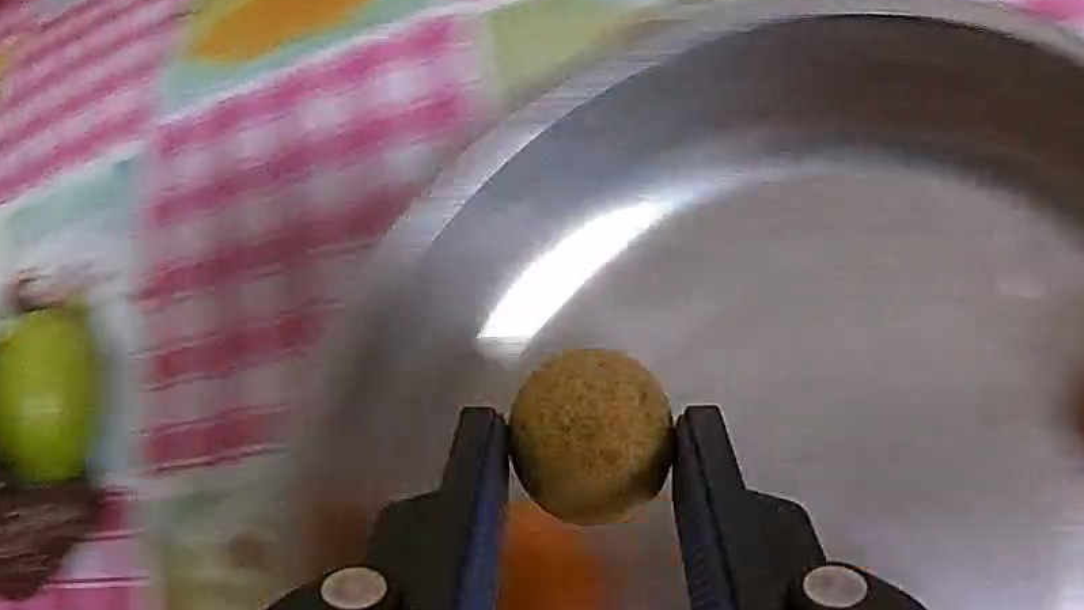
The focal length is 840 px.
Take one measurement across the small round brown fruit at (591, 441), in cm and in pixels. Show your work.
Actual size ≈ 2.7 cm
Endpoints: (585, 348), (598, 524)
Size in pixels = sqrt((598 - 585)^2 + (524 - 348)^2) = 176 px
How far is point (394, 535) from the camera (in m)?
0.090
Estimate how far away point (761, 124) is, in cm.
19.7
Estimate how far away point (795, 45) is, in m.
0.186
